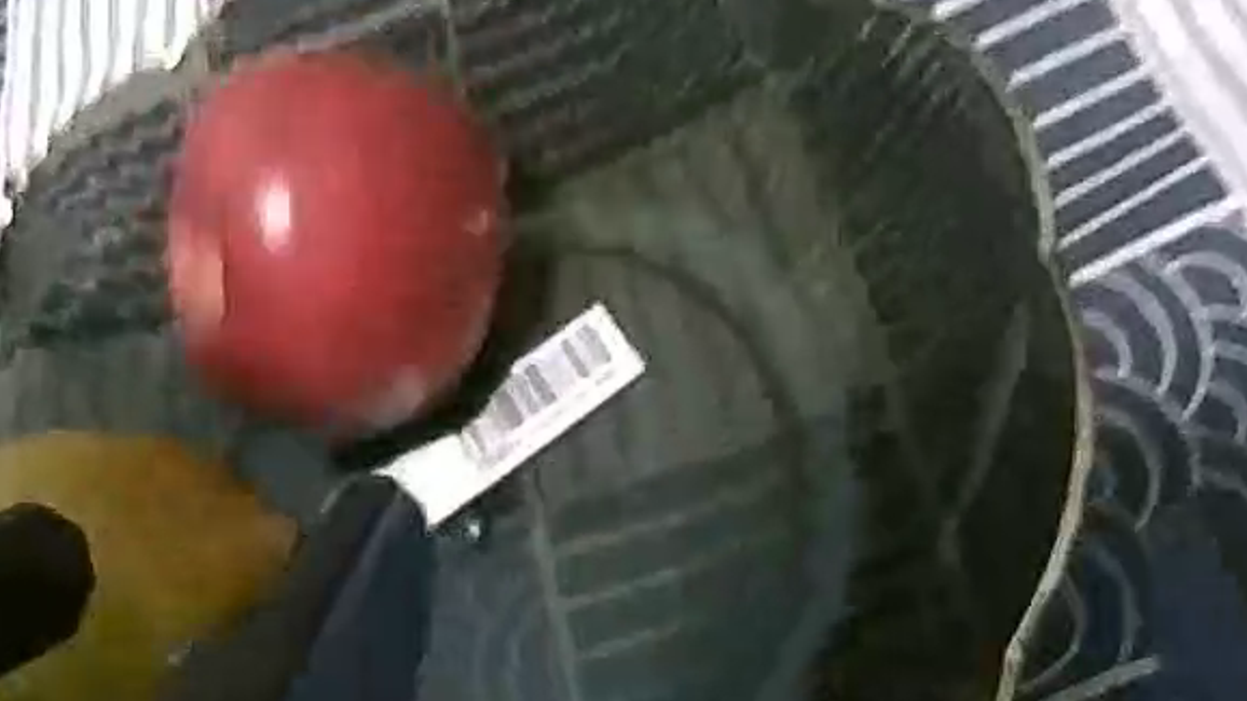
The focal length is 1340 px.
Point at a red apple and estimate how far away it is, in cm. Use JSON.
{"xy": [331, 184], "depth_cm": 22.4}
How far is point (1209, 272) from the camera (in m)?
0.228
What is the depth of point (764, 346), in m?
0.257
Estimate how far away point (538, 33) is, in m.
0.297
